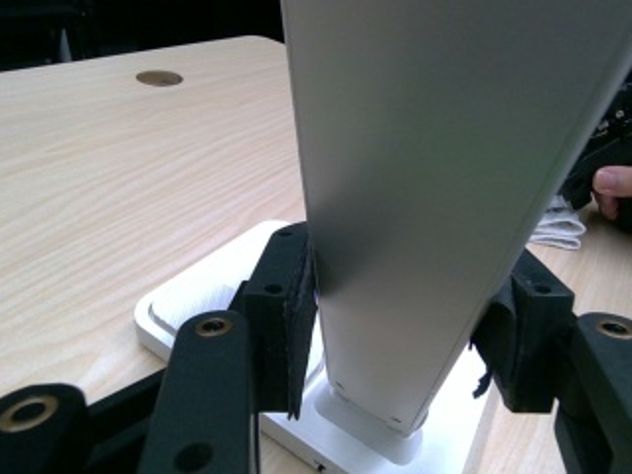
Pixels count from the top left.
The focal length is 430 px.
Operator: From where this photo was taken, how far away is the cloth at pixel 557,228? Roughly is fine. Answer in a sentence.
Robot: The depth of the cloth at pixel 557,228 is 351 millimetres.
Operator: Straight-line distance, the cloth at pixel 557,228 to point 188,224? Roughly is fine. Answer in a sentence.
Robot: A straight line from the cloth at pixel 557,228 to point 188,224 would be 299 millimetres long.
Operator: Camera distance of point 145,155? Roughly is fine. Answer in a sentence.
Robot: From the viewpoint of this photo, point 145,155 is 363 millimetres away.
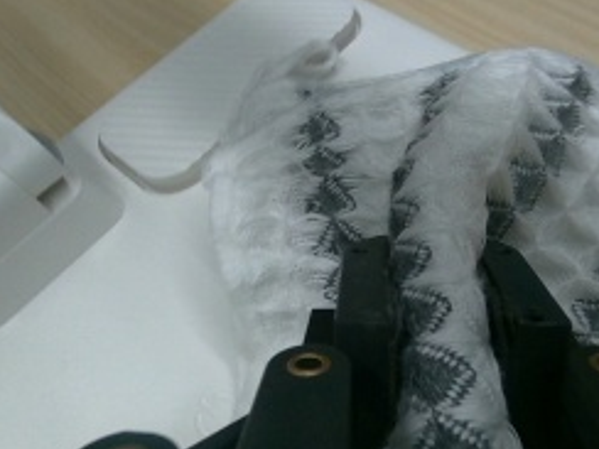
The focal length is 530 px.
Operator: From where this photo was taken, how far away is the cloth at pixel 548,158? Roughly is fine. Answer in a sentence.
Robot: The depth of the cloth at pixel 548,158 is 94 millimetres.
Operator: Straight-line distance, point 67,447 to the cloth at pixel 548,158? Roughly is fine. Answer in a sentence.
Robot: A straight line from point 67,447 to the cloth at pixel 548,158 would be 125 millimetres long.
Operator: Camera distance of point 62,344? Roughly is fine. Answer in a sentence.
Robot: From the viewpoint of this photo, point 62,344 is 144 millimetres away.
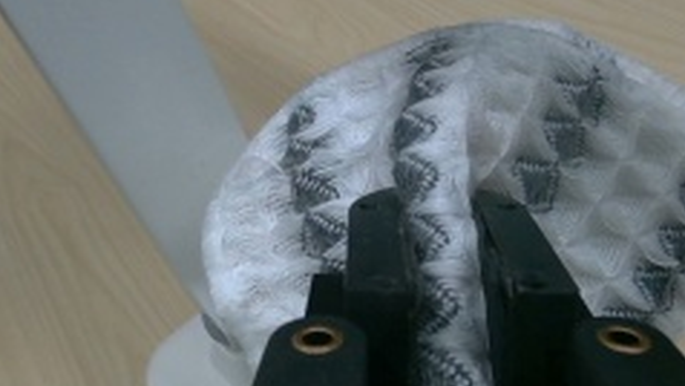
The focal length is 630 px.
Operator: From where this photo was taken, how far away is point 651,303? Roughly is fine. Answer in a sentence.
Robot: The depth of point 651,303 is 132 millimetres.
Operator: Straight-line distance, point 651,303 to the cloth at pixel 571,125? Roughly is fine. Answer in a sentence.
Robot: A straight line from point 651,303 to the cloth at pixel 571,125 would be 44 millimetres long.
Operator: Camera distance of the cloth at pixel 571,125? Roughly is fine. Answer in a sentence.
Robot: From the viewpoint of this photo, the cloth at pixel 571,125 is 124 millimetres away.
